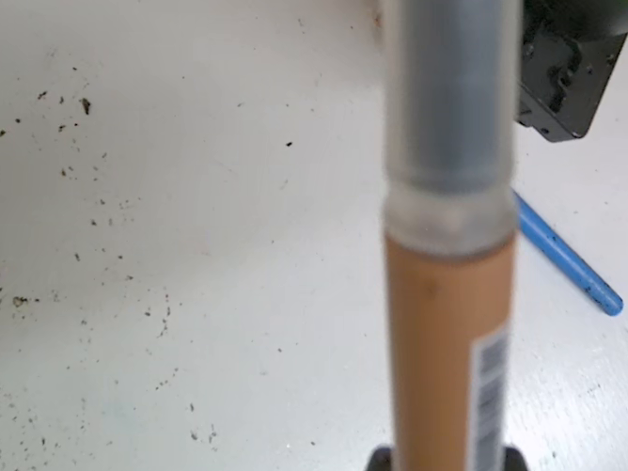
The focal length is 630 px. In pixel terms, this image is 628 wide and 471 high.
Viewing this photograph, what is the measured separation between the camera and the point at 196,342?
26.5 cm

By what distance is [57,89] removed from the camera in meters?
0.264

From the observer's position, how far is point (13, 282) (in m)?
0.258

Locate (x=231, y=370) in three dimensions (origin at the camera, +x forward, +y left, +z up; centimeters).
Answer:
(26.7, 2.8, -4.6)

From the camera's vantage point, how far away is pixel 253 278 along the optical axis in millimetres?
269

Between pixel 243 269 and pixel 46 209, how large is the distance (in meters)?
0.074

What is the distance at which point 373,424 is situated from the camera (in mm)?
273

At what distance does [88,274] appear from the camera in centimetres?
26.2

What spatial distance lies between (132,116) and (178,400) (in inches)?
4.08

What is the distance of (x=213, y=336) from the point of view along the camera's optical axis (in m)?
0.266

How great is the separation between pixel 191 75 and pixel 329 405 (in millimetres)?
138

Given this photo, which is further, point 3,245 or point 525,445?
point 525,445

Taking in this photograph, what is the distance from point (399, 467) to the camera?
7.0 centimetres

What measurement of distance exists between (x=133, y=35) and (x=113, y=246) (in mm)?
79

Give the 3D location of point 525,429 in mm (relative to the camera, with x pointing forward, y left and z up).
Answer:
(282, -95, -79)

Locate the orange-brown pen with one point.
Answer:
(450, 345)
